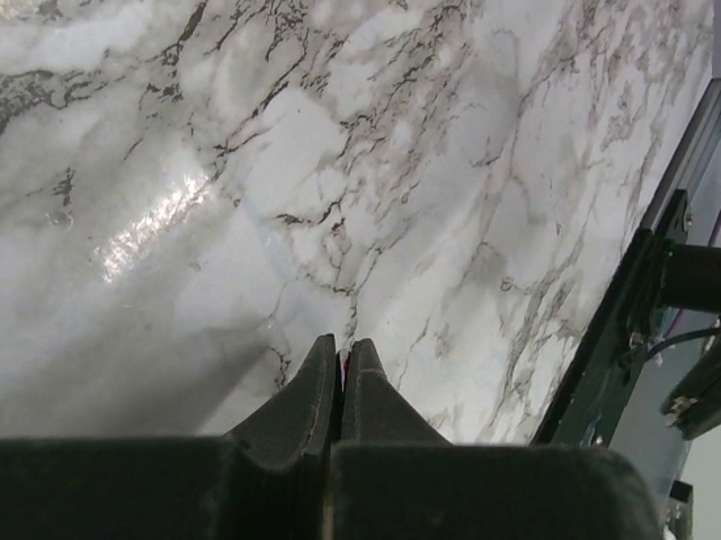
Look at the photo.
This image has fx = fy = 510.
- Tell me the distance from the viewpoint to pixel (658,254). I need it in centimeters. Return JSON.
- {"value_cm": 47.5}
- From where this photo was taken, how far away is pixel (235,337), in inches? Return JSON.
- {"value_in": 6.0}
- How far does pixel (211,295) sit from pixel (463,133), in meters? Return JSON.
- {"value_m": 0.136}
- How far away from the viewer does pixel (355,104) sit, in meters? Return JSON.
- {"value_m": 0.175}
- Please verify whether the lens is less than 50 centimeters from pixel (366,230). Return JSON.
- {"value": true}
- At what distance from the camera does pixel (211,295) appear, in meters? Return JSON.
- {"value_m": 0.144}
